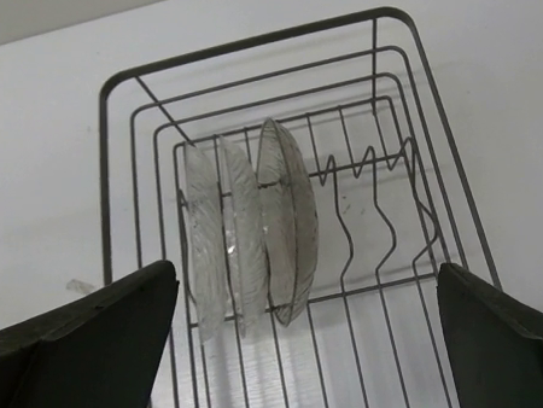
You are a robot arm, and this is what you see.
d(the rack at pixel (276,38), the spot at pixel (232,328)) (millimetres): 241
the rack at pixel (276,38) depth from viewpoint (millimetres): 367
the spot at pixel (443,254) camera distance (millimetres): 387
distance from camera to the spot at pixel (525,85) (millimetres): 423
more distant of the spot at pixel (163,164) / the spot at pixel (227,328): spot at pixel (163,164)
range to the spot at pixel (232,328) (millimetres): 410
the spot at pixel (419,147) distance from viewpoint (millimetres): 425
